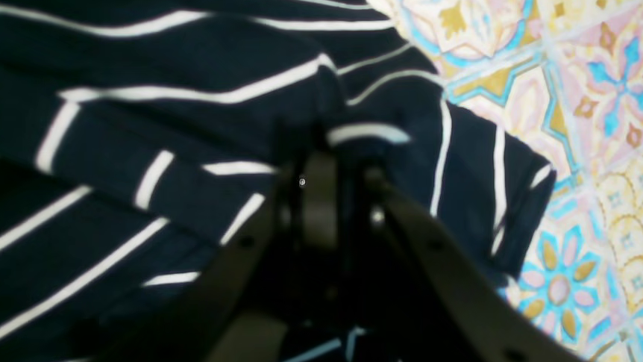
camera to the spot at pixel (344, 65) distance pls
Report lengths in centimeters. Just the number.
16.4
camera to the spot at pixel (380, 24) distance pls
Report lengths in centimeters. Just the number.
18.2
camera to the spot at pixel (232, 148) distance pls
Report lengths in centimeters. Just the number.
14.8
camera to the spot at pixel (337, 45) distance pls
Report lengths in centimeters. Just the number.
16.5
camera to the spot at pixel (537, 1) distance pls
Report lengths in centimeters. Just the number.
22.6
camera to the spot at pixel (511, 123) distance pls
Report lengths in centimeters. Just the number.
21.7
